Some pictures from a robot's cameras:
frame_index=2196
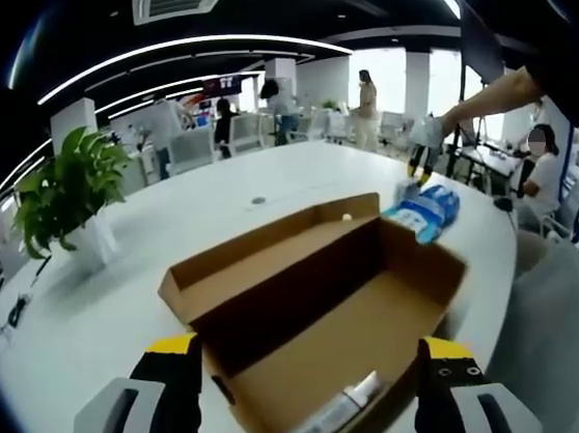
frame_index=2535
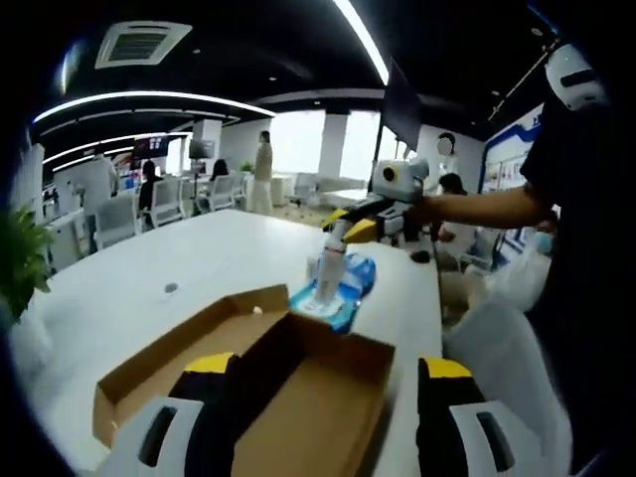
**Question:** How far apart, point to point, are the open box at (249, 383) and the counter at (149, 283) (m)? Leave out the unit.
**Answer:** 0.43

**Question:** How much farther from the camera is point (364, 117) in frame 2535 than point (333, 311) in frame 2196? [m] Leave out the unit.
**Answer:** 3.47

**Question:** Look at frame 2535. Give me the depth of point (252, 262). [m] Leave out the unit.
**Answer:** 0.59

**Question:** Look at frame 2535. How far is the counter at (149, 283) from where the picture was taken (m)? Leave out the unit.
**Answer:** 0.40

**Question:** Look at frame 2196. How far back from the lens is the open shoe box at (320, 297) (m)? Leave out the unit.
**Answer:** 0.27

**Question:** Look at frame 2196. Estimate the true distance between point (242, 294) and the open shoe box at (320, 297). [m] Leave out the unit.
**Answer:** 0.12

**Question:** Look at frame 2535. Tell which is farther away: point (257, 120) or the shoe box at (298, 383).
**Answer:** point (257, 120)

